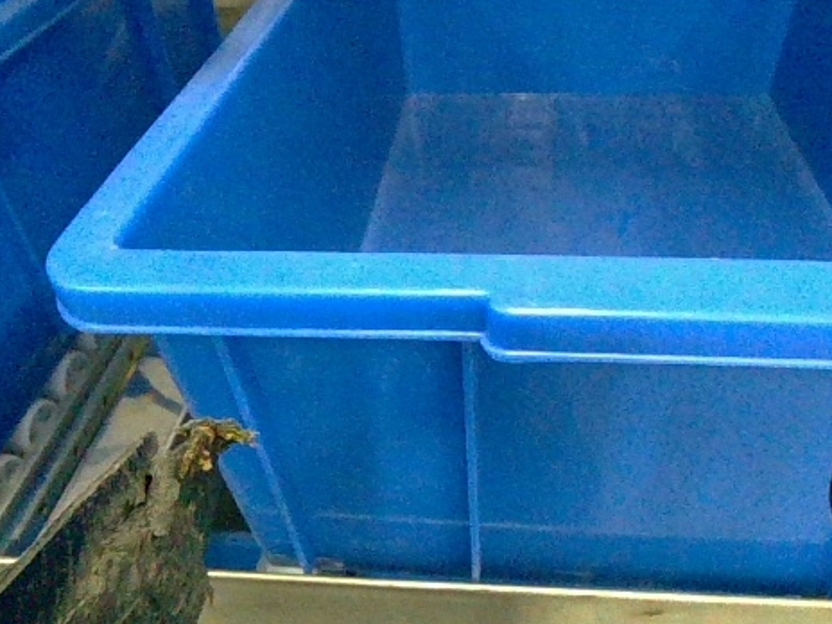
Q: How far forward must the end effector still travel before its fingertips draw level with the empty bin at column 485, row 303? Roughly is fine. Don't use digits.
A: seven centimetres
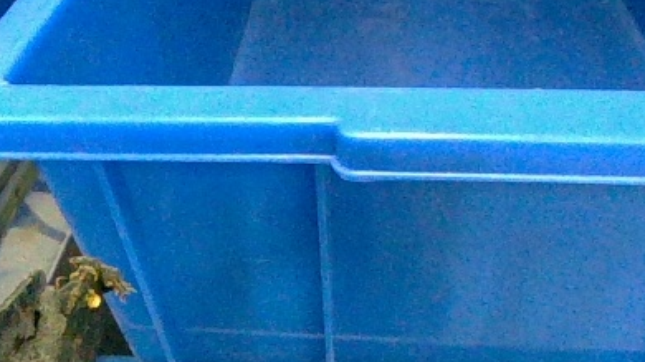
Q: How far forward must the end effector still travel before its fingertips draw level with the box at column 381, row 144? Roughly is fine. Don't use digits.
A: seven centimetres
